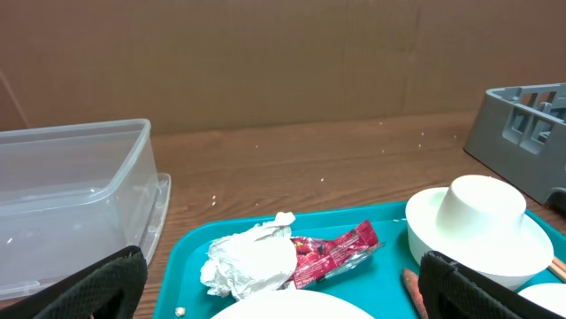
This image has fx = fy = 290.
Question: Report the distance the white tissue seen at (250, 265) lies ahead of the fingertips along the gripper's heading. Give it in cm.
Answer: 11.5

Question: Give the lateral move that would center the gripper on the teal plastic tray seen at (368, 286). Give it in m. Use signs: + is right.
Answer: 0.081

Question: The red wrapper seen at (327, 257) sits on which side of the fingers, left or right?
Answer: right

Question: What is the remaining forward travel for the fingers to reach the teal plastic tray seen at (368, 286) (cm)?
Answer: 12.0

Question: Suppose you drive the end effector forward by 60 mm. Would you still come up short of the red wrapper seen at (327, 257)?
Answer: Yes

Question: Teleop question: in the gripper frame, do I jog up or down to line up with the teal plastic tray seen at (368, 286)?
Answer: down

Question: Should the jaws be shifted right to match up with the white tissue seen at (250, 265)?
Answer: No

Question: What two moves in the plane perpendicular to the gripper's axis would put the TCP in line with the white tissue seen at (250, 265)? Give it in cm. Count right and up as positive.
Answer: [-2.8, -12.1]

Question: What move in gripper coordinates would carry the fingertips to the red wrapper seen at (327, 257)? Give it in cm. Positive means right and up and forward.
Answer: [4.3, -13.6, 13.9]

